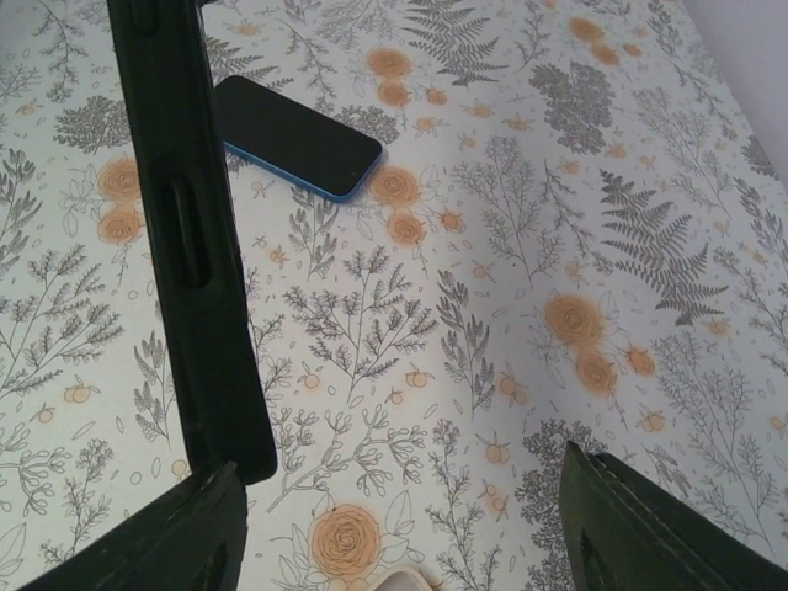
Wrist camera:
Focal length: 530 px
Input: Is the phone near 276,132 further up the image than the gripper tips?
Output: Yes
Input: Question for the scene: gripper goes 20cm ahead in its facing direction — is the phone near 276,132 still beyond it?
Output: Yes
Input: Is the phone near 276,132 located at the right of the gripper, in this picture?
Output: No
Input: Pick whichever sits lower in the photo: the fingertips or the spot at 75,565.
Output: The spot at 75,565
